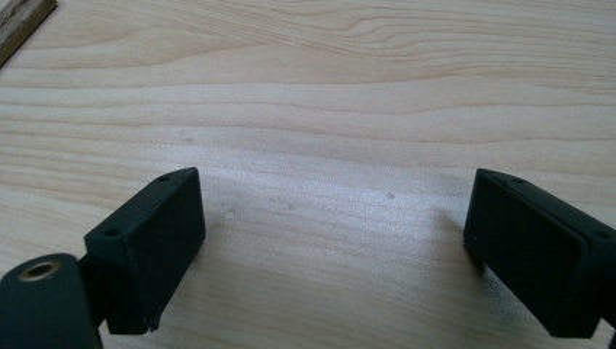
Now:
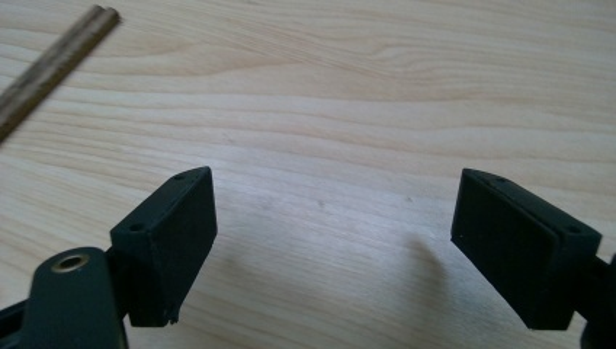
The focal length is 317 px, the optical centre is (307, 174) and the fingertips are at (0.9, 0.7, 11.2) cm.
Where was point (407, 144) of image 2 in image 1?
[387, 132]
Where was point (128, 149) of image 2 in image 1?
[69, 156]
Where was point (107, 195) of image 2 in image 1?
[46, 213]
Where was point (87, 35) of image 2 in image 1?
[16, 24]
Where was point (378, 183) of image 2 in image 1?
[355, 179]
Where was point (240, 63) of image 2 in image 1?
[197, 48]
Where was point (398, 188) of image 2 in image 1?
[379, 183]
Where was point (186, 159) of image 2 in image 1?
[137, 164]
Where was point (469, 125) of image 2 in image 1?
[457, 106]
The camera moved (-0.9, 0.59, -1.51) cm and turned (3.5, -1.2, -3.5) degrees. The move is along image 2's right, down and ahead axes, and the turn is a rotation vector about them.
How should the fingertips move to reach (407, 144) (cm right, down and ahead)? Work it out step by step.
In image 1: (387, 132)
Lens distortion: small
Corrected for the turn = (387, 132) rotated by (-3.5, 1.2, 3.5) degrees = (395, 157)
Disparity in y = 157 - 144 = 13 px
Pixels from centre = 157 - 174 = -17 px
Depth = (focal length * move down - pixels from centre * move ahead) / disparity = (317 * 0.59 - (-17) * (-1.51)) / 13 = (187.03 - 25.67) / 13 = 161.36 / 13 = 12.4 cm
Right of the camera = (x - centre x) * depth / focal length = (407 - 307) * 12.4 / 317 = 3.9 cm
Down from the camera = (y - centre y) * depth / focal length = (144 - 174) * 12.4 / 317 = -1.2 cm
Offset = (right, down, depth) - fingertips = (3.9, -1.2, 12.4) - (0.9, 0.7, 11.2) = (3.0, -1.9, 1.2) cm
Is that point where the fingertips would close? no
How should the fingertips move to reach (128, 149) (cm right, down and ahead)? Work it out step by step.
In image 1: (69, 156)
Lens distortion: small
Corrected for the turn = (69, 156) rotated by (-3.5, 1.2, 3.5) degrees = (81, 161)
Disparity in x = 81 - 128 = -47 px
Pixels from centre = 81 - 307 = -226 px
Depth = (focal length * move right - pixels from centre * move ahead) / disparity = (317 * (-0.9) - (-226) * (-1.51)) / (-47) = (-285.3 - 341.26) / (-47) = -626.56 / (-47) = 13.3 cm
Right of the camera = (x - centre x) * depth / focal length = (128 - 307) * 13.3 / 317 = -7.5 cm
Down from the camera = (y - centre y) * depth / focal length = (149 - 174) * 13.3 / 317 = -1.0 cm
Offset = (right, down, depth) - fingertips = (-7.5, -1.0, 13.3) - (0.9, 0.7, 11.2) = (-8.4, -1.7, 2.1) cm
Is that point where the fingertips would close? no
